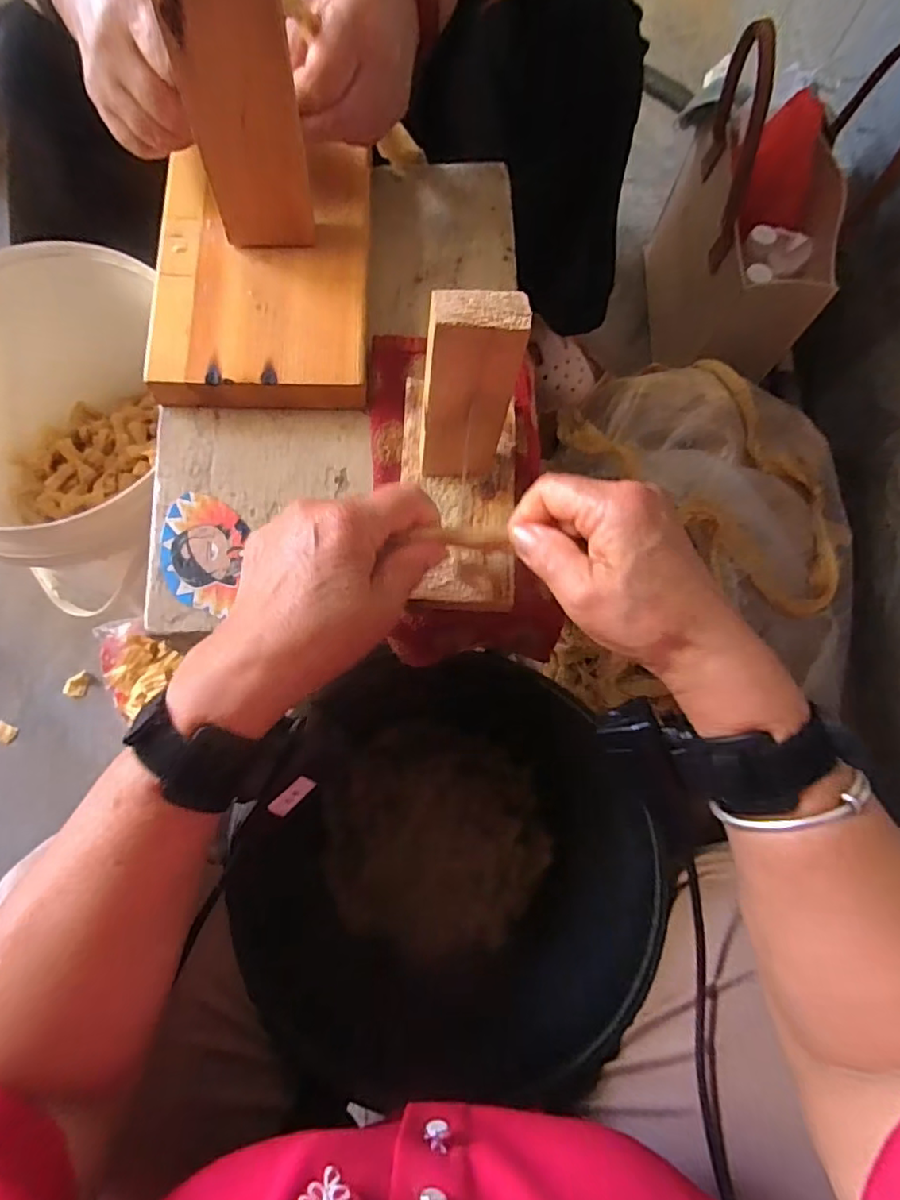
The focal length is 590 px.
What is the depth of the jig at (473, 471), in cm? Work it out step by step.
Edges: (473, 290), (453, 608)
Actual size ≈ 17.0 cm
Size in pixels = √((473 - 453)² + (608 - 290)²) = 319 px
Depth = focal length · actual size / size in pixels = 590 · 17.0 / 319 = 31.4 cm
